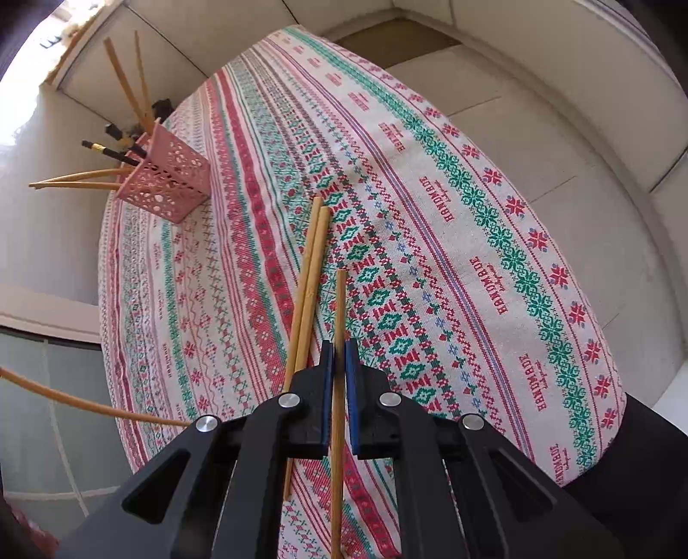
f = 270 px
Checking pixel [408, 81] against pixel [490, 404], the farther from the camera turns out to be pixel [408, 81].
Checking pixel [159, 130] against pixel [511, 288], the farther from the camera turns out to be pixel [159, 130].
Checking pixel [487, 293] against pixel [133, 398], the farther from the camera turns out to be pixel [133, 398].
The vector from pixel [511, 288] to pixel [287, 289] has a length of 16.6 cm.
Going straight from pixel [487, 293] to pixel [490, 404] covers 7.2 cm.
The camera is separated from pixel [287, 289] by 20.9 cm.
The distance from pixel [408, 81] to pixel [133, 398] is 97.9 cm.
